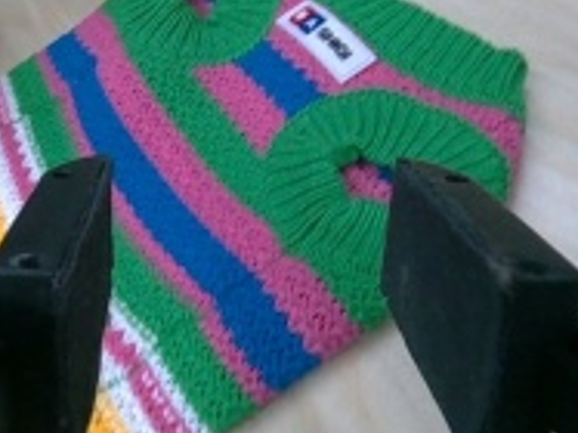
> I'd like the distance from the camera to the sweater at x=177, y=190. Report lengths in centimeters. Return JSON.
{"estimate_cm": 20.7}
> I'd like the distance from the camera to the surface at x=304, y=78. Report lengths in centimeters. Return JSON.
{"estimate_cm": 21.6}
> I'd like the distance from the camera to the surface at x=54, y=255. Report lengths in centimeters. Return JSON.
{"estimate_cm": 7.1}
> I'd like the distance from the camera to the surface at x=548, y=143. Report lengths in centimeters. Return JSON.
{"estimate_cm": 20.1}
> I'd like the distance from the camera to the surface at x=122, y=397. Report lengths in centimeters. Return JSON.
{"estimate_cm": 18.1}
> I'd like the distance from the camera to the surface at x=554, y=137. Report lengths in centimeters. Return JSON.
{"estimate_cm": 20.1}
